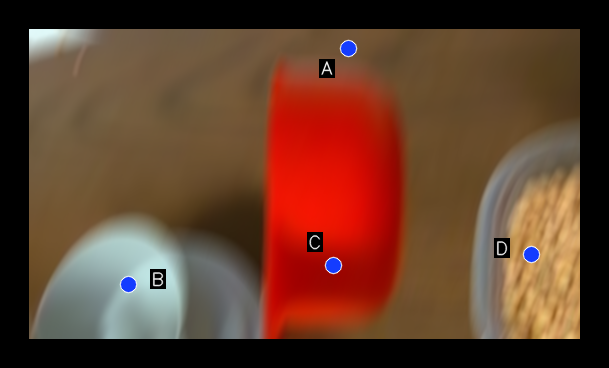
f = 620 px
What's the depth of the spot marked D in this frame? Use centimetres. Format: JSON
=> {"estimate_cm": 27.8}
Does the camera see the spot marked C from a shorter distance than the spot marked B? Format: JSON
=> {"estimate": true}
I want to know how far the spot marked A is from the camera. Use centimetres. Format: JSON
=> {"estimate_cm": 45.4}
